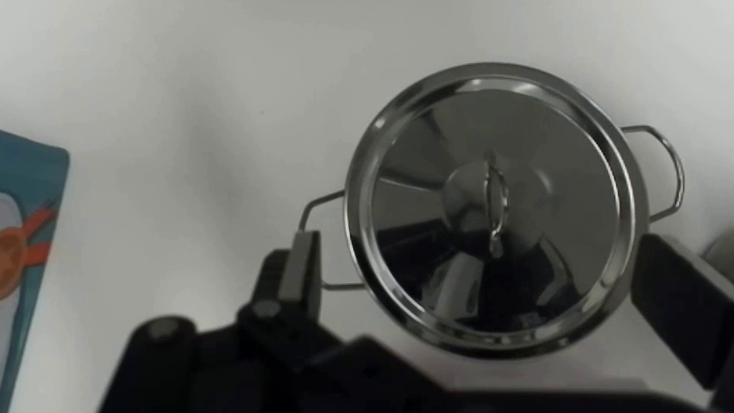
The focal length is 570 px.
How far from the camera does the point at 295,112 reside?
0.26 metres

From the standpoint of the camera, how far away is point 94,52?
0.886 feet

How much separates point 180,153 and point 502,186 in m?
0.15

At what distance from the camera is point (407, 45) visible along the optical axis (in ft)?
0.87

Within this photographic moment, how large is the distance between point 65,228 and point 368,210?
6.12 inches

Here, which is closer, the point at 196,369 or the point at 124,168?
the point at 196,369

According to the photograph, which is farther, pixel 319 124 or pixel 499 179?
pixel 319 124

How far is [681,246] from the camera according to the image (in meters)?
0.15

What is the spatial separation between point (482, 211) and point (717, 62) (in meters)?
0.15

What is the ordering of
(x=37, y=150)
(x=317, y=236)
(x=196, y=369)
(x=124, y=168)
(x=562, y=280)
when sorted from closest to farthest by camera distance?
(x=196, y=369), (x=317, y=236), (x=562, y=280), (x=37, y=150), (x=124, y=168)

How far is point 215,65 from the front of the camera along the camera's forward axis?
0.27 meters

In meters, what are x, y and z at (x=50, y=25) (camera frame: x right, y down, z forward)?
(-0.151, -0.087, 0.272)

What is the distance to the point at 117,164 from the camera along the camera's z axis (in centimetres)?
26.5

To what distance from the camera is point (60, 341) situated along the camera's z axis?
259mm

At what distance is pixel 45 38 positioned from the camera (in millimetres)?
272

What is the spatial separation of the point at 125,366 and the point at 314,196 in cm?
16.6

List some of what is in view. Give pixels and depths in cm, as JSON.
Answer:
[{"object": "lid", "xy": [468, 217], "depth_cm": 19.2}]

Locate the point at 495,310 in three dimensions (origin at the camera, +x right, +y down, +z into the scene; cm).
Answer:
(4.2, 3.4, 18.8)
